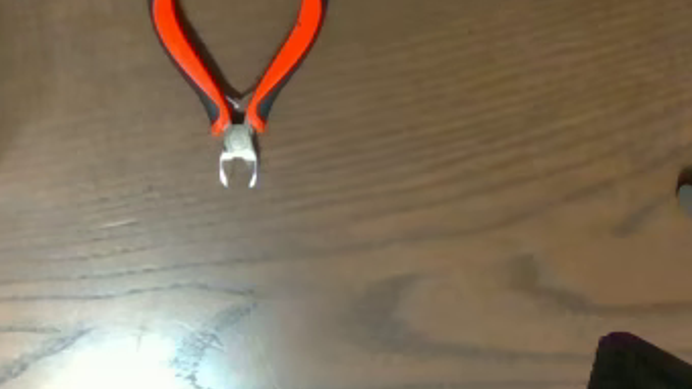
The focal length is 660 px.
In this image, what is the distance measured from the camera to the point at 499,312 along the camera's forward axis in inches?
13.18

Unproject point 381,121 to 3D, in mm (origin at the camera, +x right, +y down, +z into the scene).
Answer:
(16, -35, 316)

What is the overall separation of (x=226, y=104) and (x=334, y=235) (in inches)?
3.17

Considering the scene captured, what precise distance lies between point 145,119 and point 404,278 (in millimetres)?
145

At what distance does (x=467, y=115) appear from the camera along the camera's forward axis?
32.1cm

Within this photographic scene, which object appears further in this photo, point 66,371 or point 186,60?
point 66,371

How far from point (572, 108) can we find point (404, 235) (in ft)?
0.329

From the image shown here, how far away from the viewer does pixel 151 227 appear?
1.013 ft

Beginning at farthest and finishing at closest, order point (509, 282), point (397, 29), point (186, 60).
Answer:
point (509, 282), point (397, 29), point (186, 60)

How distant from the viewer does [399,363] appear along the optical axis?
13.07 inches

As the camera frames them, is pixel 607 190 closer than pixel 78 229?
No

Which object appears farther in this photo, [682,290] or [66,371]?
[682,290]

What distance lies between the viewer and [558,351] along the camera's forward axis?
13.42 inches

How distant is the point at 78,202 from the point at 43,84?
0.058 m

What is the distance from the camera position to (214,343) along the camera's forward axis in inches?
12.58

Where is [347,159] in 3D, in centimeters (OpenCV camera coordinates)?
(-0.1, -1.7, 31.6)

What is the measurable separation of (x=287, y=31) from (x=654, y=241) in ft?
0.667

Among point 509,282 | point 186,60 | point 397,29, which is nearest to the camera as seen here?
point 186,60

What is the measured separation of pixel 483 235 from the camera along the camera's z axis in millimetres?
329

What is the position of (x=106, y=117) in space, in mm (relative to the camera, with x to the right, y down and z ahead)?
(-113, -36, 300)

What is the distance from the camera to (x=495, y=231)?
12.97 inches

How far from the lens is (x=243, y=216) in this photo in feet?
1.029

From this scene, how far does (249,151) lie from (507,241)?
0.131 meters
